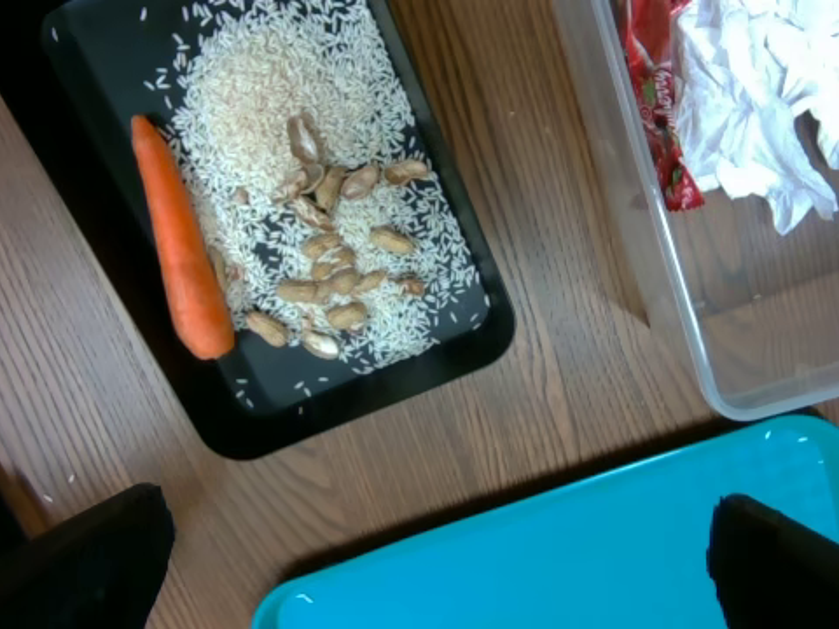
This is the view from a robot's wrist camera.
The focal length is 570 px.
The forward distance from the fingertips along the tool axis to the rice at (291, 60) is twenty-five centimetres.
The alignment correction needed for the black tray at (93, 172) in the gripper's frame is nineteen centimetres left and one centimetre up.
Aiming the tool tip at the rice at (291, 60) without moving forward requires eight centimetres left and six centimetres up.
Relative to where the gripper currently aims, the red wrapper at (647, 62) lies ten centimetres right and six centimetres up.
